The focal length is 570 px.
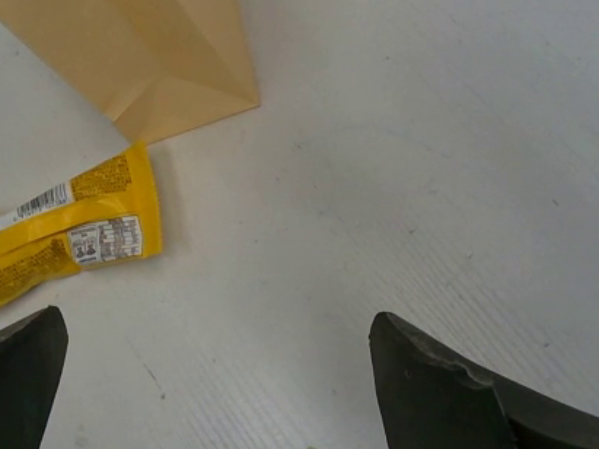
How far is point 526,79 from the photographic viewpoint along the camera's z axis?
30.9cm

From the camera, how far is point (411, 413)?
0.118m

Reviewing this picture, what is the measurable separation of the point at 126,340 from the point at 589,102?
271 millimetres

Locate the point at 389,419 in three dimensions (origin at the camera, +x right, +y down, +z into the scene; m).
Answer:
(0.021, 0.046, 0.134)

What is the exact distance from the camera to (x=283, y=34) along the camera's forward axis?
0.339 meters

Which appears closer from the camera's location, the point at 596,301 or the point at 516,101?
the point at 596,301

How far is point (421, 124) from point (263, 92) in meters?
0.091

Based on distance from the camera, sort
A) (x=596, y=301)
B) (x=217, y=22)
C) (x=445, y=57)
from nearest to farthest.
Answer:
(x=596, y=301), (x=217, y=22), (x=445, y=57)

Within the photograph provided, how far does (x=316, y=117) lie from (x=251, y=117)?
3.8 centimetres

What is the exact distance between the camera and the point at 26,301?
0.327 metres

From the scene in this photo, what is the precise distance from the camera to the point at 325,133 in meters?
0.320

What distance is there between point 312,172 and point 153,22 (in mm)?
113

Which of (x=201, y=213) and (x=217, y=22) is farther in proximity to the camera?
(x=201, y=213)

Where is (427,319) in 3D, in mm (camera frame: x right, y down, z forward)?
(63, 48, 288)

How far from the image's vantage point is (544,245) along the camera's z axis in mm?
288

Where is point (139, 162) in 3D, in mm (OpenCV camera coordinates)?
(-89, -34, 311)

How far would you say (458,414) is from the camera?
0.311 ft

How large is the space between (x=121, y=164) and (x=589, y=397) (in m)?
0.260

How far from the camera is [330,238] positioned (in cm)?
30.6

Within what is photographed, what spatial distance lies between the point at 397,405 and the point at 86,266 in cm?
23.5

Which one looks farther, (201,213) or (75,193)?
(201,213)

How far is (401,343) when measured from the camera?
0.127 metres

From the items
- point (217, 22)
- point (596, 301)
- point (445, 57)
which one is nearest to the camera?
point (596, 301)
